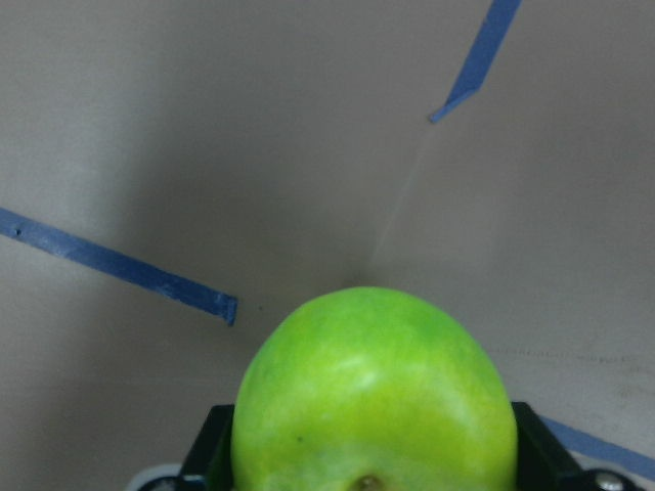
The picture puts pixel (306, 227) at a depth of 18.7cm.
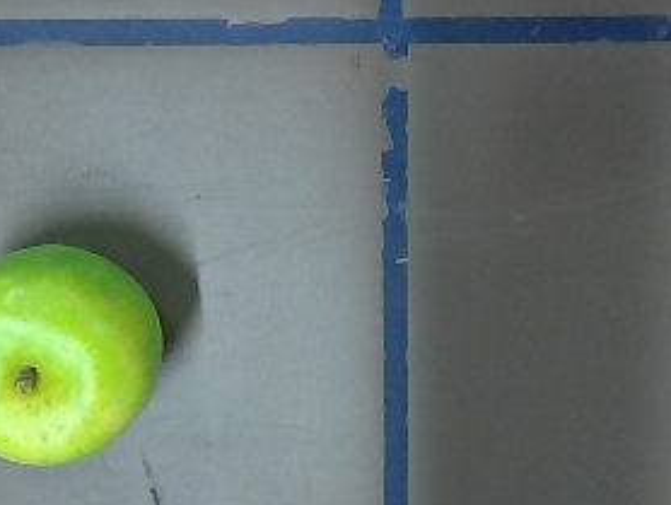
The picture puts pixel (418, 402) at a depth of 46.2cm.
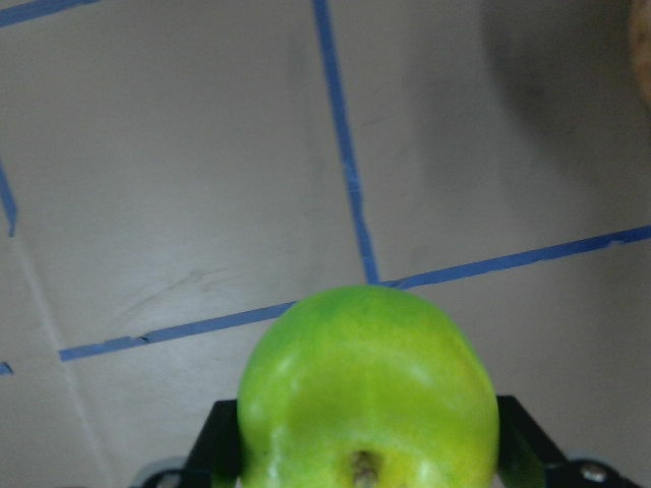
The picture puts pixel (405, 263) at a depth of 34.6cm.
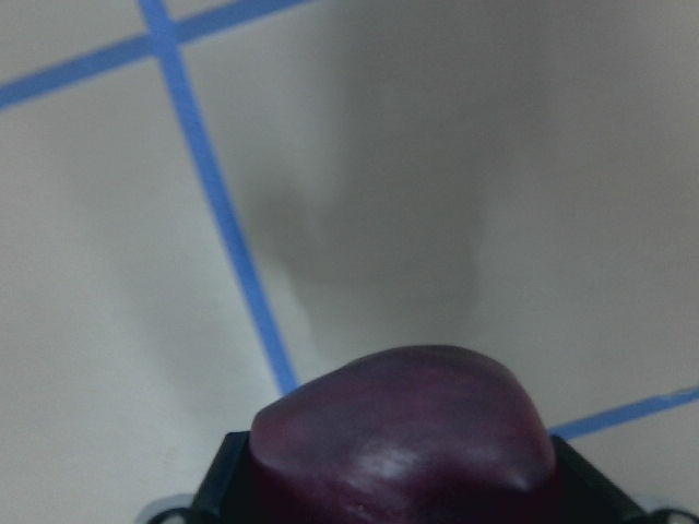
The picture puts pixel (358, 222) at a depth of 23.1cm.
